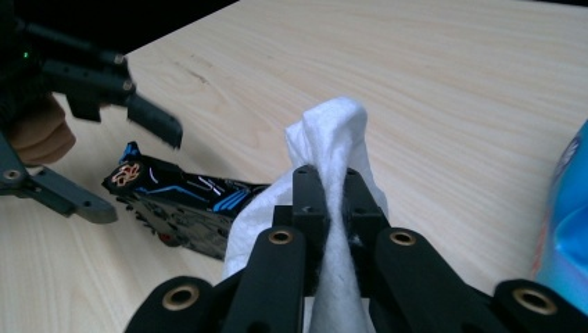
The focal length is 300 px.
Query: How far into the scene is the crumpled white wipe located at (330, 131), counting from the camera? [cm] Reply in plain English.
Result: Along the camera's viewing axis, the crumpled white wipe located at (330, 131) is 10.4 centimeters out.
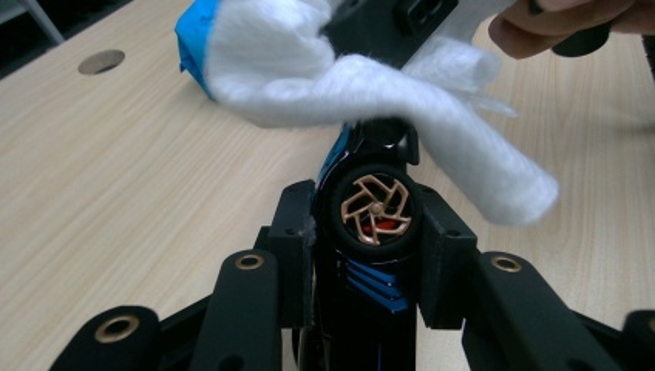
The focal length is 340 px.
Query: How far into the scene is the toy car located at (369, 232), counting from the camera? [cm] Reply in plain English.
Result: Along the camera's viewing axis, the toy car located at (369, 232) is 8.8 centimeters out.
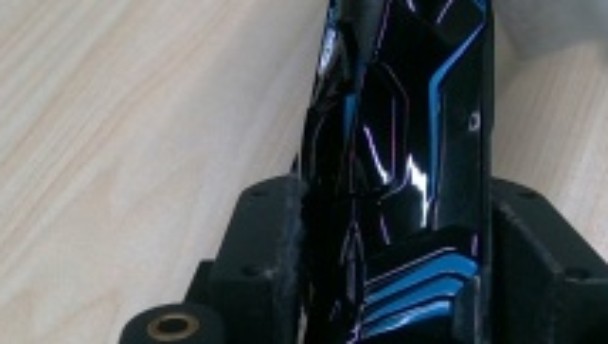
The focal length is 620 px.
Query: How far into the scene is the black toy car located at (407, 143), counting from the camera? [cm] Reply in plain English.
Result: Along the camera's viewing axis, the black toy car located at (407, 143) is 8.9 centimeters out.
